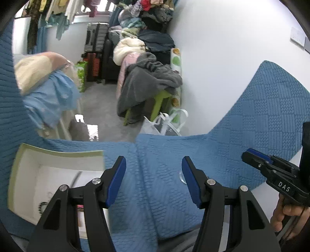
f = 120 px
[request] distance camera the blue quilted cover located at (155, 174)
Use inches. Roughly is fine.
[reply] 13
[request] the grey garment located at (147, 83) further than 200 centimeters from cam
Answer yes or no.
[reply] no
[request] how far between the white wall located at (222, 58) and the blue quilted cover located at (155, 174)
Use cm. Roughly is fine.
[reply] 70
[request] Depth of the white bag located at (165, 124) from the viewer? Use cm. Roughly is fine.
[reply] 58
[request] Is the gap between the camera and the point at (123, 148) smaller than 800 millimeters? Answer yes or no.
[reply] yes
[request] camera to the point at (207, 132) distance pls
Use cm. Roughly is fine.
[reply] 68
